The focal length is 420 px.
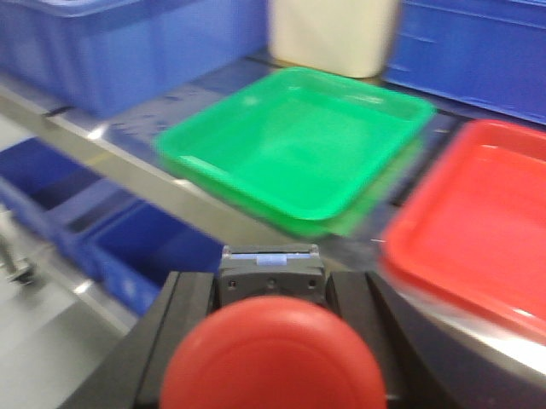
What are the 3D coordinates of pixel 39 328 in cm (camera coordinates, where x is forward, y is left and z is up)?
(137.0, 75.1, -44.3)

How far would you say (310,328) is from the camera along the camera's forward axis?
7.8 cm

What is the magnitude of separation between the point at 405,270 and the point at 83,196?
1.117 meters

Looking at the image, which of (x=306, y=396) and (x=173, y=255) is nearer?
(x=306, y=396)

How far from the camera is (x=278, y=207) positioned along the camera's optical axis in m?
0.419

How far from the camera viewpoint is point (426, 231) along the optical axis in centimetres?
44.1

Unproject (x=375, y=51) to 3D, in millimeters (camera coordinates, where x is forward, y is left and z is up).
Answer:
(721, -175, 238)

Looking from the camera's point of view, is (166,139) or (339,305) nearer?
(339,305)

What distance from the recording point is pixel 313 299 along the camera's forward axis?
11.3cm

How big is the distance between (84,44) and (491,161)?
54.5 centimetres

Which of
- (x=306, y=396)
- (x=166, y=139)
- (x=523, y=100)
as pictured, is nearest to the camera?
(x=306, y=396)

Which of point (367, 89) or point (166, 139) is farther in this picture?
point (367, 89)

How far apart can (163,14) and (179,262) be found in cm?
59.3

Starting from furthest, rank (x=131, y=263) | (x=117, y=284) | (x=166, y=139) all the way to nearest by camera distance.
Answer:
(x=131, y=263) > (x=117, y=284) > (x=166, y=139)

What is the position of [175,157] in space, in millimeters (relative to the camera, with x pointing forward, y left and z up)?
(506, 117, 41)

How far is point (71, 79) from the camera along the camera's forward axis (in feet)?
1.942

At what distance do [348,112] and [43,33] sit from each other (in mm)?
441

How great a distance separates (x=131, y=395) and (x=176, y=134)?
503mm

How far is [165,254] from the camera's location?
1051 mm

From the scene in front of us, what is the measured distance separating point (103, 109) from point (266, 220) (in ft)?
1.087

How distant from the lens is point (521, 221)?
0.455 meters

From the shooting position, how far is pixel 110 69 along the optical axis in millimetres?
599

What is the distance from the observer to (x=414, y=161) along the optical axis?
1.800ft
